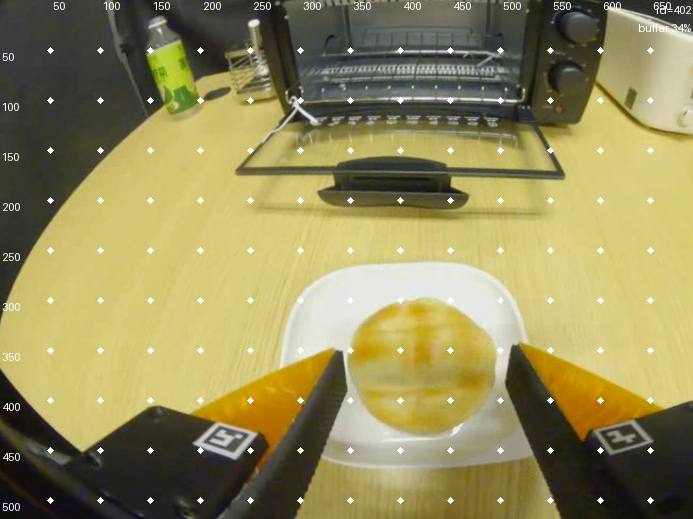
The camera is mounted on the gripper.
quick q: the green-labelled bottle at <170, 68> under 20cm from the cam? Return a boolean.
False

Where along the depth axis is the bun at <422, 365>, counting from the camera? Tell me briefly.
Roughly 15.4cm.

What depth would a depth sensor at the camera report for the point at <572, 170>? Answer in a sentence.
That's 25.9cm.

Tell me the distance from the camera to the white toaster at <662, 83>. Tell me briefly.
21.6cm, roughly.

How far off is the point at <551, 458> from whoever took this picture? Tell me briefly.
Estimated at 7.5cm.

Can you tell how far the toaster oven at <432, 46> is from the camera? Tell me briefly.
About 37.9cm.

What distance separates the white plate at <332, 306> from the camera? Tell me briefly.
Approximately 21.8cm.

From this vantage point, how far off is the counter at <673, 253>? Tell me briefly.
Around 18.3cm.

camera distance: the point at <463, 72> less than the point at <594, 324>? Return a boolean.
False

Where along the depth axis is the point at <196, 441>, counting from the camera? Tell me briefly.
Depth: 7.5cm.

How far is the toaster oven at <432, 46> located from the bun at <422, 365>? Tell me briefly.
approx 45.5cm

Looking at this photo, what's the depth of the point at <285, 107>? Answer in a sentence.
It's about 32.0cm away.

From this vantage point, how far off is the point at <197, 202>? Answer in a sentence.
The depth is 32.0cm.

